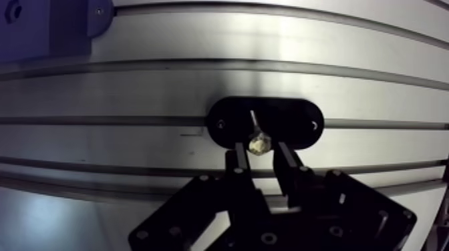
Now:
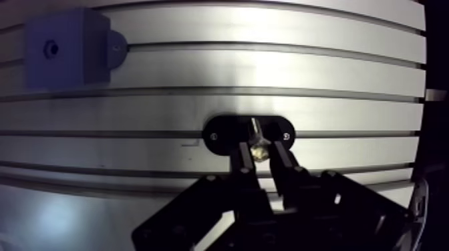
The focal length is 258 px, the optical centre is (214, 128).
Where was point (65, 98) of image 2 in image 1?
[40, 77]
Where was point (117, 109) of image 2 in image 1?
[101, 88]
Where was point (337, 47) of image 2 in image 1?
[372, 19]
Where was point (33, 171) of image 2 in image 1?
[9, 165]
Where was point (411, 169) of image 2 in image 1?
[443, 167]
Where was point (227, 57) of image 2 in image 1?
[240, 22]
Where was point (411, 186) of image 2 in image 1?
[443, 187]
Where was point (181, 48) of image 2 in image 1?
[181, 11]
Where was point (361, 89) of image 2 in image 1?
[398, 71]
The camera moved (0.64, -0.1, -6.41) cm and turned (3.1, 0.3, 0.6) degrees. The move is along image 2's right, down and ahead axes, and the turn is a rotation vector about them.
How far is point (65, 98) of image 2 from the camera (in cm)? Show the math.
Same point in image 1: (40, 77)
Lens distortion: too large to triangulate
Depth ≈ 28.0 cm
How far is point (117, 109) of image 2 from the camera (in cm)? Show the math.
Same point in image 1: (101, 88)
Lens distortion: too large to triangulate
Depth ≈ 28.3 cm
